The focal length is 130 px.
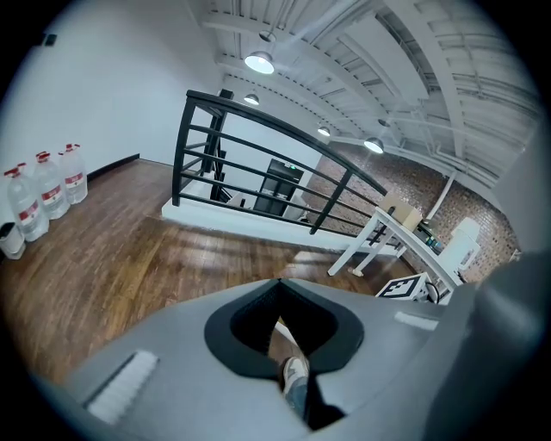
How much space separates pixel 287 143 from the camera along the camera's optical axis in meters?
5.104

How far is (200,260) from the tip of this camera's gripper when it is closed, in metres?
0.885

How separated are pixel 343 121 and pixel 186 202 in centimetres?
548.0

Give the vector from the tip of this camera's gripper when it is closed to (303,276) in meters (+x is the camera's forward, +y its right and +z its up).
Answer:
(0.934, 0.227, -0.457)

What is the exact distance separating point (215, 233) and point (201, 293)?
1.734 feet

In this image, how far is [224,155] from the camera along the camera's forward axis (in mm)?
3078

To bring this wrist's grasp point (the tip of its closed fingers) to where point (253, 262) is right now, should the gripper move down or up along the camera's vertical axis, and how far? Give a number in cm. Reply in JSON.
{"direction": "down", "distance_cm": 30.1}

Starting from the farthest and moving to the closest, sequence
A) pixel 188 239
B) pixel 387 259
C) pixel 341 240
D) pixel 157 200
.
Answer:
pixel 387 259, pixel 341 240, pixel 157 200, pixel 188 239

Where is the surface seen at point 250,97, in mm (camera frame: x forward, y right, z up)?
(3204, -786, 3745)

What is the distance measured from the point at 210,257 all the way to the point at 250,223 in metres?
0.483

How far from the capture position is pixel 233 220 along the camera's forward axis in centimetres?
114.2

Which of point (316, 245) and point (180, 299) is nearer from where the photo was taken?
point (180, 299)

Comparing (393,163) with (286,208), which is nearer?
(393,163)

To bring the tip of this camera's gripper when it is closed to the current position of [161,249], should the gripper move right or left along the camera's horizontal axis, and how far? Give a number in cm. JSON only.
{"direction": "left", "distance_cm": 78.0}

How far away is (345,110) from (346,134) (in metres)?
1.872

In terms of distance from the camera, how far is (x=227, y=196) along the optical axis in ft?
16.123

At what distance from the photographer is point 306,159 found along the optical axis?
18.588ft

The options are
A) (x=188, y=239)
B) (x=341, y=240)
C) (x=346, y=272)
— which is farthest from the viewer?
(x=341, y=240)

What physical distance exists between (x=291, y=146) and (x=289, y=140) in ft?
0.882

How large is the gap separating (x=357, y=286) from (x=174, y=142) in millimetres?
4460

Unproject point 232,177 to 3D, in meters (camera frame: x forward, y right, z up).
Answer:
(5.141, -1.831, 1.654)

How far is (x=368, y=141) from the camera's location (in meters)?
2.405

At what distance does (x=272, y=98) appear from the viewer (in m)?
4.088

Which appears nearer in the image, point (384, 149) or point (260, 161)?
point (384, 149)

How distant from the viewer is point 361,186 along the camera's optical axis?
12.877 feet

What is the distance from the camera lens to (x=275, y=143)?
4964 mm

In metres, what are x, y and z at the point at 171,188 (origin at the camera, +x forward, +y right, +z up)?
(1.298, -1.250, 0.342)
